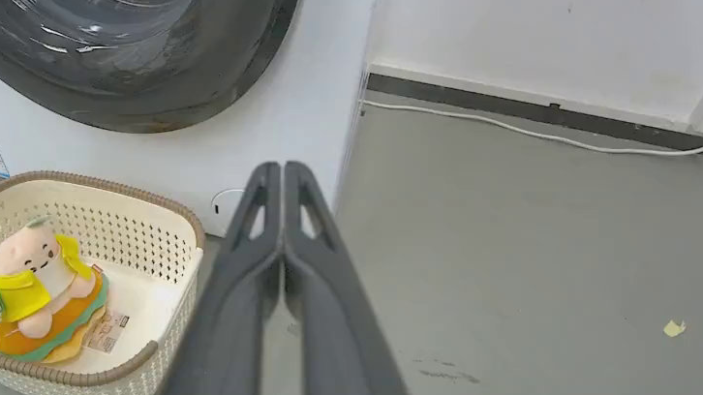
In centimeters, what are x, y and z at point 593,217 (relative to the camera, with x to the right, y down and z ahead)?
(41.9, 3.1, 91.7)

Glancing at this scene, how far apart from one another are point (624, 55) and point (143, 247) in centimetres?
94.5

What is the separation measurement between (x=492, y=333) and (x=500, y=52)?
0.578 m

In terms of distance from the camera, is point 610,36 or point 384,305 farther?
point 610,36

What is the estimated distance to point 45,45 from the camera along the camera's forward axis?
0.477m

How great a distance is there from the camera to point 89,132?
1.942 feet

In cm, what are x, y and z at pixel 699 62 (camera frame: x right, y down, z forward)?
(65.0, -25.6, 96.7)

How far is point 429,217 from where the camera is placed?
2.801ft

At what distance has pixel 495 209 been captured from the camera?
0.894m

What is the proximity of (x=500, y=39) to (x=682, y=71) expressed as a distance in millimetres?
339

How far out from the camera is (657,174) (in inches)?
40.71

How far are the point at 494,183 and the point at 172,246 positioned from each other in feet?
1.992

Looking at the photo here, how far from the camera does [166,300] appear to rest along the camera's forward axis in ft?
2.080

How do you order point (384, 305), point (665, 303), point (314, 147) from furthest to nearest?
point (665, 303), point (384, 305), point (314, 147)

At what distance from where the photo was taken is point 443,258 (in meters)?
0.796

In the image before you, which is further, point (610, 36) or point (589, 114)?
point (589, 114)

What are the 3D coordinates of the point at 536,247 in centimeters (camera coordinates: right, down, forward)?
(29.7, 7.8, 84.4)

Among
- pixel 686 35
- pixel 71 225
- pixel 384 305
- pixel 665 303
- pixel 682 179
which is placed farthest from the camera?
pixel 682 179

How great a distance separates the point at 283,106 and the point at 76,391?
355 mm

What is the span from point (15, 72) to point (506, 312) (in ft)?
2.405

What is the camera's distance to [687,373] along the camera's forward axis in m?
0.721

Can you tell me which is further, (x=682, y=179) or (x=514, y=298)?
(x=682, y=179)

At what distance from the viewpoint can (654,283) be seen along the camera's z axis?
0.828 metres
